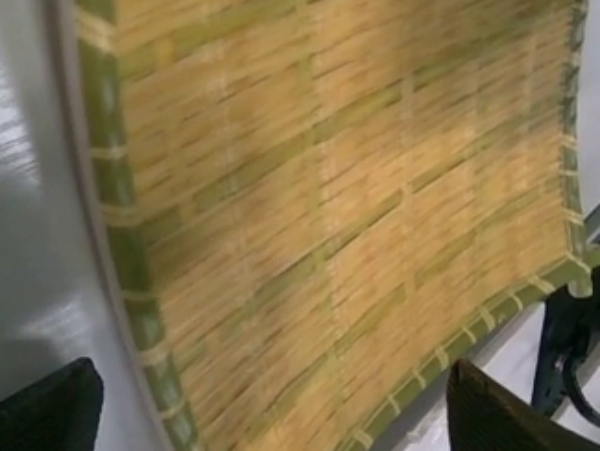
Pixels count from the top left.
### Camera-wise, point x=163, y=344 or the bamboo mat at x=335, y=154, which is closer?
point x=163, y=344

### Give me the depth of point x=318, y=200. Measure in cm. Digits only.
19.0

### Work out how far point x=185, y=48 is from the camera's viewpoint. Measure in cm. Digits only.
14.3

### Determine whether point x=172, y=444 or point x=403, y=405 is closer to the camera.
point x=172, y=444

